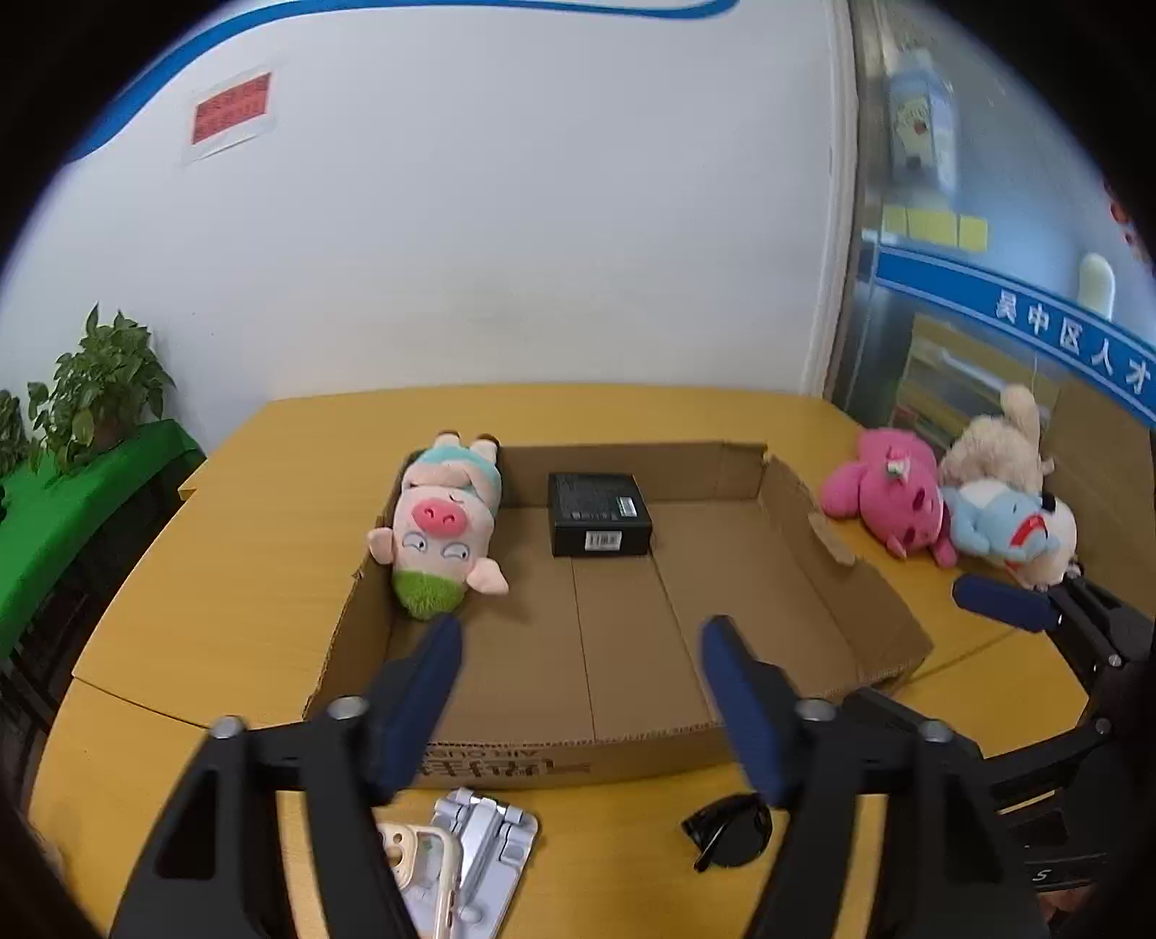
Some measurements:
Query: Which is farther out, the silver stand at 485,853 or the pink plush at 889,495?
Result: The pink plush
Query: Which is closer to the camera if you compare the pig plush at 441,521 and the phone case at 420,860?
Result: The phone case
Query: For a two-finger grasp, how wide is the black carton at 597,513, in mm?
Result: ~103 mm
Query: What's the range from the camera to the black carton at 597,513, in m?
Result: ~0.447 m
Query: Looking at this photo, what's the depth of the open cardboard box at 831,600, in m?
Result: ~0.396 m
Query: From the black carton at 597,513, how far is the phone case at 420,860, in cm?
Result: ~34.7 cm
